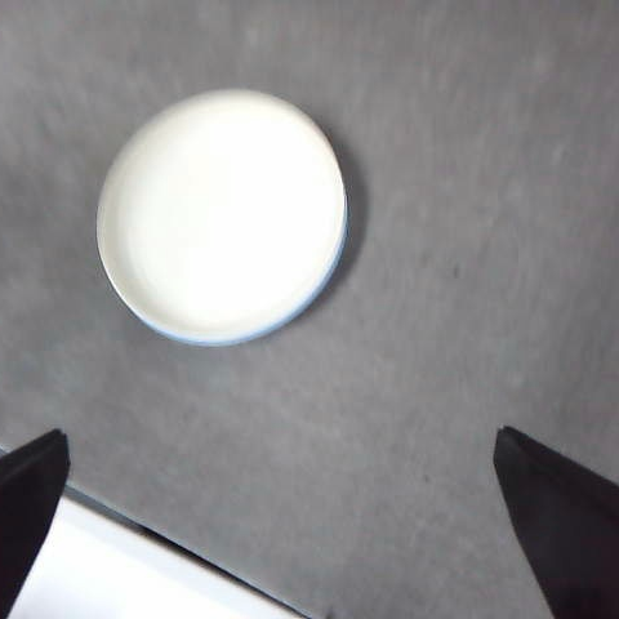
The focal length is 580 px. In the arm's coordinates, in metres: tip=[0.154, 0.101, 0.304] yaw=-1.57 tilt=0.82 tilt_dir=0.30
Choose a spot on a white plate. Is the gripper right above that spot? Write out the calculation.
White plate: pixel (222, 213)
Where the gripper would land: (411, 522)
Error right in the image: about -0.132 m
Error up in the image: about 0.239 m
Image right, in the arm's axes = (cos(yaw), sin(yaw)) = (cos(-1.57), sin(-1.57)) = (0.001, -1.000)
Image up, in the arm's axes = (-sin(yaw), cos(yaw)) = (1.000, 0.001)
Move = error right * image right + error up * image up = -0.132 * (0.001, -1.000) + 0.239 * (1.000, 0.001) = (0.239, 0.132) m
Target = tip + move = (0.154, 0.101) + (0.239, 0.132) = (0.393, 0.233) m
Distance to move = sqrt(0.239^2 + 0.132^2) = 0.273 m
Lined up (within 0.02 m)? 0.273 >= 0.02, so no
